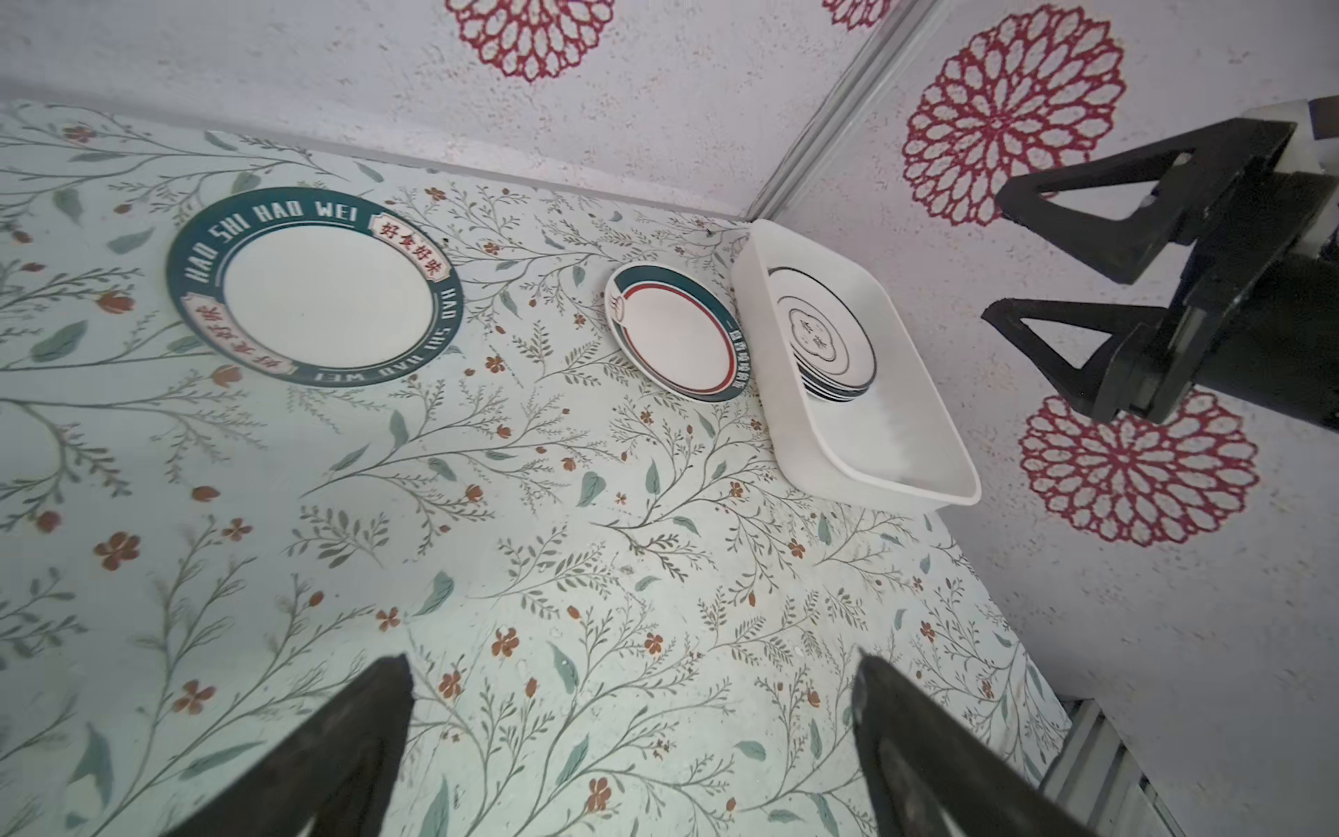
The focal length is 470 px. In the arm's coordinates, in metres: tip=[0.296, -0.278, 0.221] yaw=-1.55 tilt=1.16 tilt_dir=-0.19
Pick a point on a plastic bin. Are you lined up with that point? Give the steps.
Plastic bin: pixel (790, 405)
Going straight down, the gripper lands at: (458, 747)
Gap right in the image ~ 0.252 m
Gap up in the image ~ 0.271 m
Image right, in the arm's axes = (cos(yaw), sin(yaw)) = (cos(-1.55), sin(-1.55)) = (0.021, -1.000)
Image up, in the arm's axes = (-sin(yaw), cos(yaw)) = (1.000, 0.021)
Move = gap right * image right + gap up * image up = 0.252 * (0.021, -1.000) + 0.271 * (1.000, 0.021) = (0.276, -0.246) m
New position = tip + move = (0.296, -0.278) + (0.276, -0.246) = (0.572, -0.524) m
Length of the move = sqrt(0.276**2 + (-0.246)**2) = 0.370 m
Lined up (within 0.02 m)? 0.370 >= 0.02, so no
